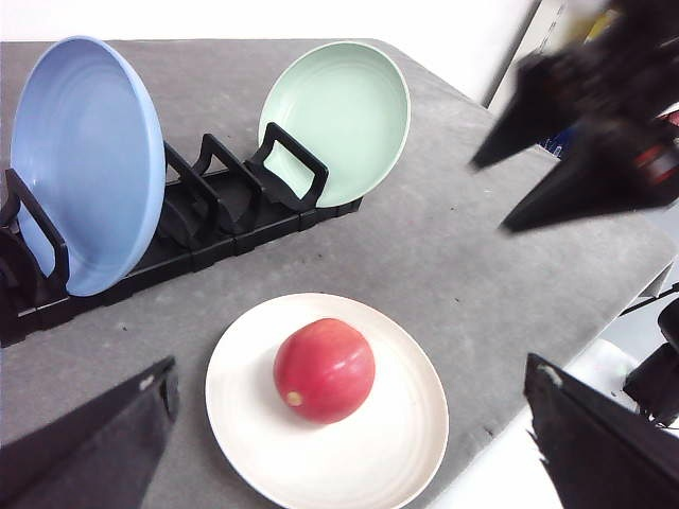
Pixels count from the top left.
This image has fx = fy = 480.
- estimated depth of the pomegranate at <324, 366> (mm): 356
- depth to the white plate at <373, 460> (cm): 39
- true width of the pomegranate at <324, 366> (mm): 77
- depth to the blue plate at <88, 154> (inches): 17
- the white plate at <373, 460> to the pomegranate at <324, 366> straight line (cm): 10
